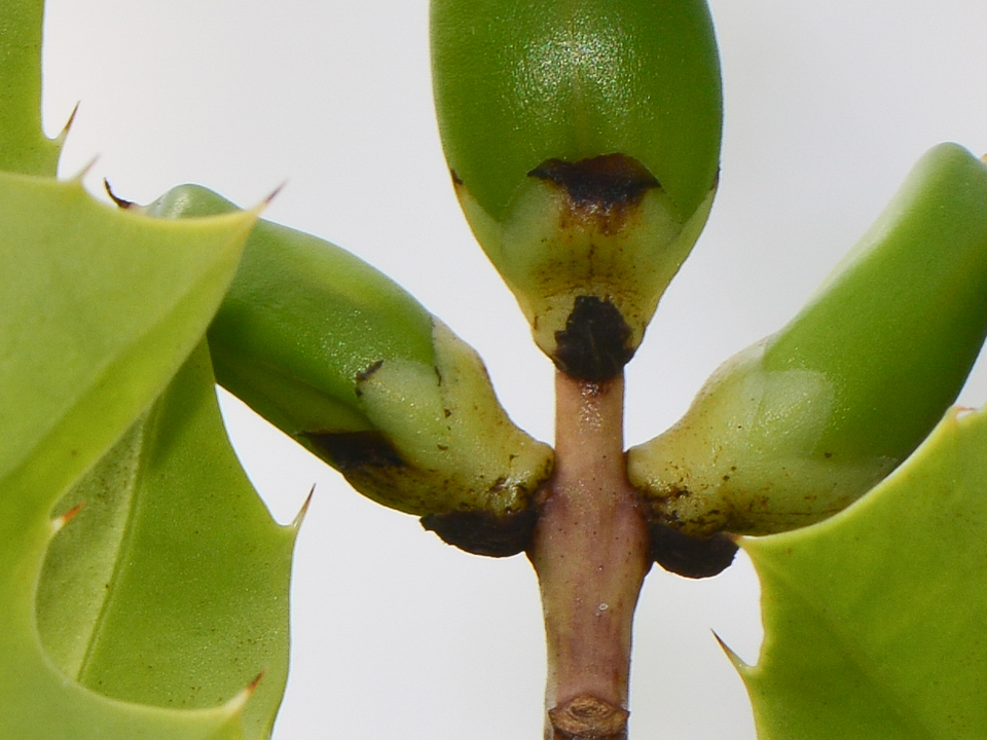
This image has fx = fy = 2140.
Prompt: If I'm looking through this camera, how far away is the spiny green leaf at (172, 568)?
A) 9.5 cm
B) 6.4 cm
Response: A

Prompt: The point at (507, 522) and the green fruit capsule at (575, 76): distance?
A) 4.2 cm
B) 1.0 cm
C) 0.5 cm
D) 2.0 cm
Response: D

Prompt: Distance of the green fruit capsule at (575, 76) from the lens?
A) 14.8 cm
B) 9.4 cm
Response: B

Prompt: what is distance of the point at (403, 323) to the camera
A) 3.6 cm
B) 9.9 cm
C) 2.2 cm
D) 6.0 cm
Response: B

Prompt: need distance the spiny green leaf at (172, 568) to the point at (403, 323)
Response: 1.5 cm

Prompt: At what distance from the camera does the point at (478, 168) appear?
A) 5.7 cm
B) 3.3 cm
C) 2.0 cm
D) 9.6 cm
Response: D

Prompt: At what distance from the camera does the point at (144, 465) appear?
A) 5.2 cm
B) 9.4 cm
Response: B

